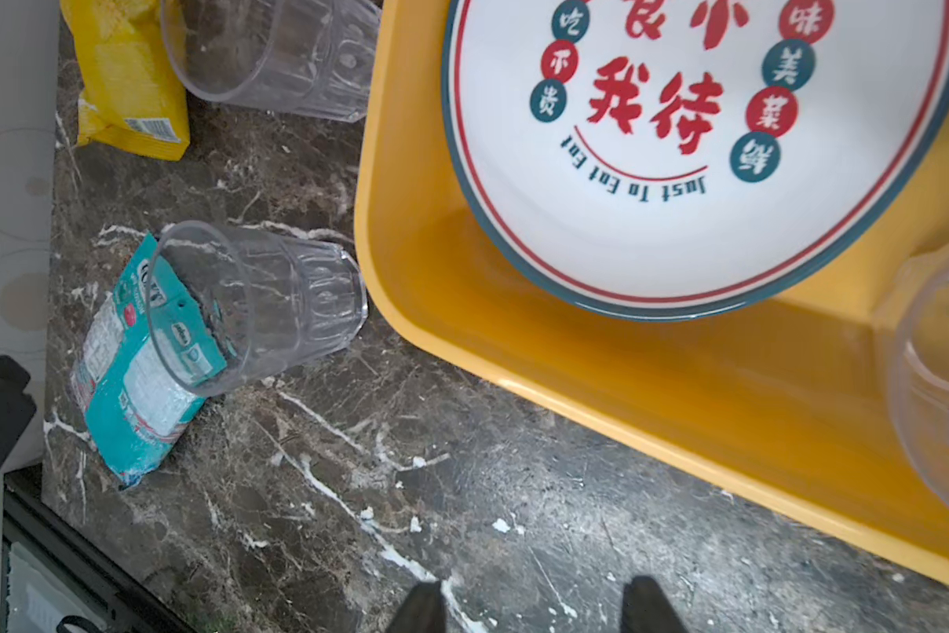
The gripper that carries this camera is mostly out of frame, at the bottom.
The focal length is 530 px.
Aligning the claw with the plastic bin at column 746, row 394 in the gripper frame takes 97 millimetres to the right and 51 millimetres down.
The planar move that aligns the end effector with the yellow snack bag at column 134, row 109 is 279 millimetres to the left and 36 millimetres up.
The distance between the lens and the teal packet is 405 millimetres.
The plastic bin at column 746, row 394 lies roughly 171 millimetres from the fingertips.
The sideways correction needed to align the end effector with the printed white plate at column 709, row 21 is 73 millimetres to the right.
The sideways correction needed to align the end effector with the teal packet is 305 millimetres to the left.
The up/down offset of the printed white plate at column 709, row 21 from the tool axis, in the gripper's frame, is 88 millimetres up.
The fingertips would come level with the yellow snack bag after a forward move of 333 millimetres.
